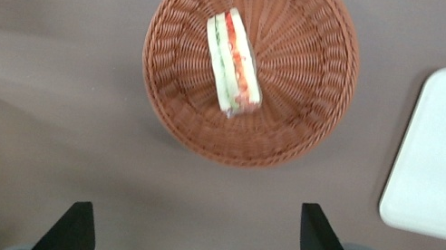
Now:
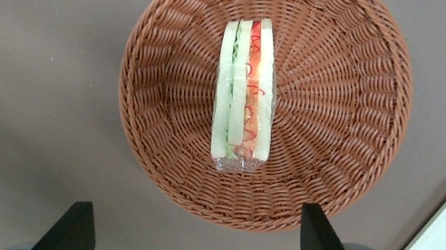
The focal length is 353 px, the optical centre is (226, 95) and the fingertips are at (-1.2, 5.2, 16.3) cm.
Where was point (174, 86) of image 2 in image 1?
[185, 78]
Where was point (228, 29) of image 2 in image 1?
[209, 24]
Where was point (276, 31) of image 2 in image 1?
[244, 14]
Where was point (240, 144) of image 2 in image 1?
[238, 95]
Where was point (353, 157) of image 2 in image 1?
[330, 86]
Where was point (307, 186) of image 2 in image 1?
[306, 119]
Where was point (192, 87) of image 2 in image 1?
[198, 75]
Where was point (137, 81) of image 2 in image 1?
[157, 82]
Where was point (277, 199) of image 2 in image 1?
[287, 136]
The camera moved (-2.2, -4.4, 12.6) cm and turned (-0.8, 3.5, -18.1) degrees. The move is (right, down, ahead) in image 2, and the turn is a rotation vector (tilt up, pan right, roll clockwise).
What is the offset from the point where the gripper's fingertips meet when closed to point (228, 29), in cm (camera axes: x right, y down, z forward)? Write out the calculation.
In image 1: (209, 24)
Lens distortion: small
With the camera's turn undone = (209, 24) rotated by (0.8, -3.5, 18.1) degrees = (211, 14)
Parallax in x = 211 − 228 = -17 px
Pixels from centre = 211 − 226 = -15 px
Depth = (focal length × move right − pixels from centre × move ahead) / parallax = (353 × (-2.2) − (-15) × 12.6) / (-17) = (-776.6 − (-189)) / (-17) = -587.6 / (-17) = 34.6 cm
Right of the camera = (x − centre x) × depth / focal length = (228 − 226) × 34.6 / 353 = 0.2 cm
Down from the camera = (y − centre y) × depth / focal length = (29 − 95) × 34.6 / 353 = -6.5 cm
Offset = (right, down, depth) − fingertips = (0.2, -6.5, 34.6) − (-1.2, 5.2, 16.3) = (1.4, -11.7, 18.3) cm
Between the fingers? no
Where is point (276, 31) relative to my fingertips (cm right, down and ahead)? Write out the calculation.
In image 1: (244, 14)
Lens distortion: small
With the camera's turn undone = (244, 14) rotated by (0.8, -3.5, 18.1) degrees = (248, 15)
Parallax in x = 248 − 276 = -28 px
Pixels from centre = 248 − 226 = 22 px
Depth = (focal length × move right − pixels from centre × move ahead) / parallax = (353 × (-2.2) − 22 × 12.6) / (-28) = (-776.6 − 277.2) / (-28) = -1053.8 / (-28) = 37.6 cm
Right of the camera = (x − centre x) × depth / focal length = (276 − 226) × 37.6 / 353 = 5.3 cm
Down from the camera = (y − centre y) × depth / focal length = (31 − 95) × 37.6 / 353 = -6.8 cm
Offset = (right, down, depth) − fingertips = (5.3, -6.8, 37.6) − (-1.2, 5.2, 16.3) = (6.5, -12.0, 21.3) cm
Between the fingers? no
